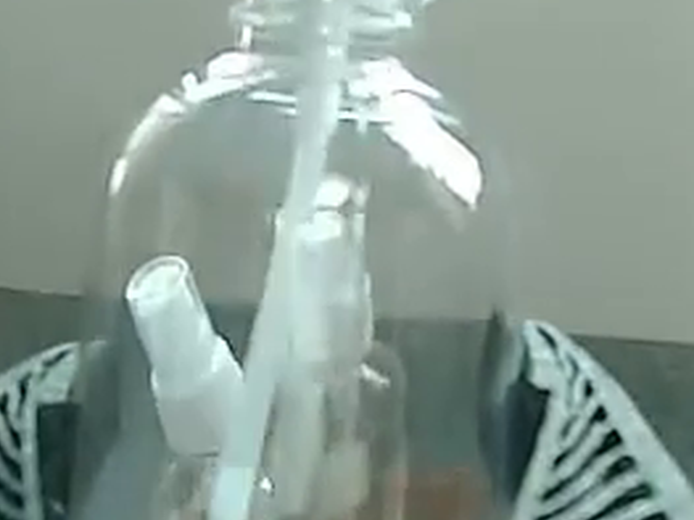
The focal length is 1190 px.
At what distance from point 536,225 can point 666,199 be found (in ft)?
0.178

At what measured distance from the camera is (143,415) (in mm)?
131

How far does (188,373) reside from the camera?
12.9cm

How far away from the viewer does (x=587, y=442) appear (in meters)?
0.120

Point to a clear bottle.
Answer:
(294, 289)

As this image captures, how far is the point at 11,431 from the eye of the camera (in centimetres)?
12.3

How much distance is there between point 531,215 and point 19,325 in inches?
10.25

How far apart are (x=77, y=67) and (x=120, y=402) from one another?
0.434m

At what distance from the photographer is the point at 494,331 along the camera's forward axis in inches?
5.39

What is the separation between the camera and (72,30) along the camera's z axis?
534mm

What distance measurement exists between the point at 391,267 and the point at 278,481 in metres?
0.026

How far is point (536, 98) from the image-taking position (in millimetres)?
481

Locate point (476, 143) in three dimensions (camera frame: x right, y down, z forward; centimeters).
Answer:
(5.4, -4.9, 49.7)

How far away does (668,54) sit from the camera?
45.7 cm

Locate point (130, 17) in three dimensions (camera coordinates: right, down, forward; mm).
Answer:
(-97, -108, 522)
